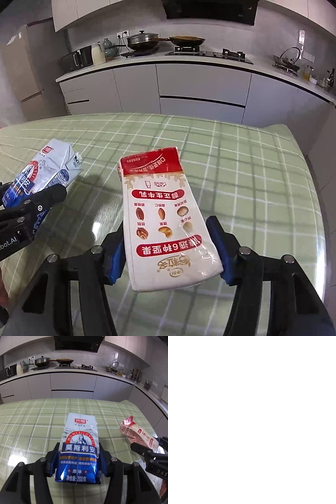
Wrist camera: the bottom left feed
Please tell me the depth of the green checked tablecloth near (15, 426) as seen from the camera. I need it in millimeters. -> 162
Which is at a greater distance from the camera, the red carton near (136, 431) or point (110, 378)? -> point (110, 378)
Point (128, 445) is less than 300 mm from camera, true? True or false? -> True.
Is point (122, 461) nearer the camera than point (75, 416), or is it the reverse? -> point (75, 416)
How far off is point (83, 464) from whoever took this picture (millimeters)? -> 67
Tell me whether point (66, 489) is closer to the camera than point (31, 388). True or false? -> True.
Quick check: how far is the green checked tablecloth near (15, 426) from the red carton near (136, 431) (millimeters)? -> 299
